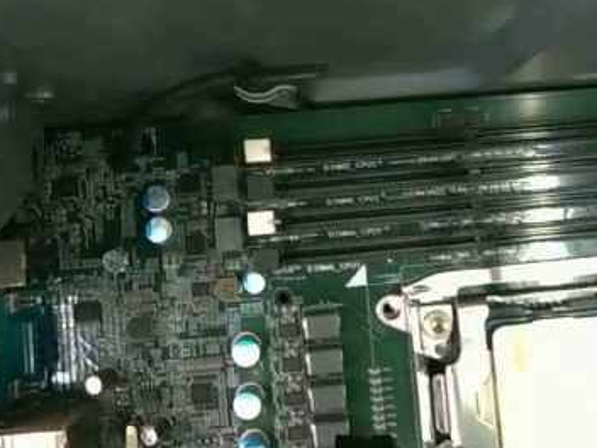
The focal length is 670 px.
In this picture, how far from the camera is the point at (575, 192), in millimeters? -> 204 mm.
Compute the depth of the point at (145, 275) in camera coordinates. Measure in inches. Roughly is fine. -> 8 in.
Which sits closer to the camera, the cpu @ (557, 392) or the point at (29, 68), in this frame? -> The point at (29, 68).
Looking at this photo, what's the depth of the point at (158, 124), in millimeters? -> 205 mm.
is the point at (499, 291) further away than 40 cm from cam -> Nope.
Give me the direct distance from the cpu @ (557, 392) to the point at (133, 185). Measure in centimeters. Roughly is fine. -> 14 cm.
